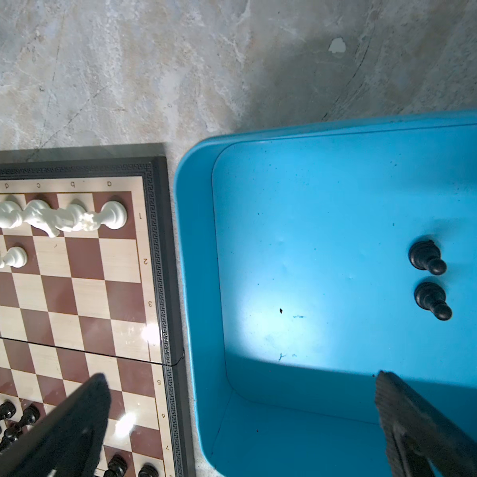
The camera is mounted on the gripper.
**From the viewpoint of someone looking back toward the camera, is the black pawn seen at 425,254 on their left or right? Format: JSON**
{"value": "left"}

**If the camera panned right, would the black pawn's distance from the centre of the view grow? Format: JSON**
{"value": "no"}

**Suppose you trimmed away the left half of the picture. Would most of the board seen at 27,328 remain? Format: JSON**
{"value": "no"}

